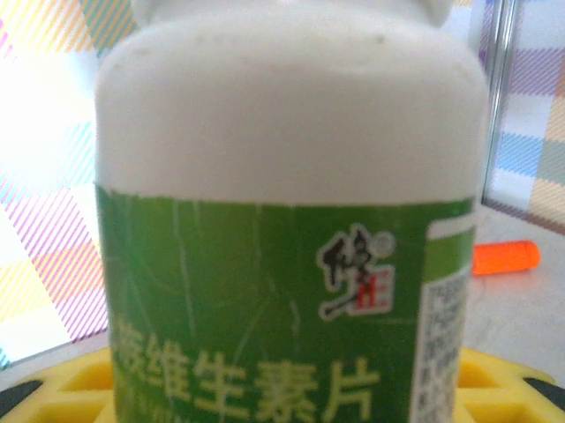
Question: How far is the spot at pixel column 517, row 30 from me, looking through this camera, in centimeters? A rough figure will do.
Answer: 72 cm, roughly.

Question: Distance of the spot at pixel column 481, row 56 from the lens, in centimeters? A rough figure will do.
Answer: 77 cm.

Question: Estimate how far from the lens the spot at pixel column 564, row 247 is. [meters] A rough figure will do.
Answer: The depth is 0.65 m.

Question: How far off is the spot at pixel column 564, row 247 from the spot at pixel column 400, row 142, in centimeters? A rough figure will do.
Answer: They're about 81 cm apart.

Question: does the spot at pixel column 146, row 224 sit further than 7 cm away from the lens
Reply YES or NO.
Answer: NO

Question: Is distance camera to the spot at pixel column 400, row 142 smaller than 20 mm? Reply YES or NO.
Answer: NO

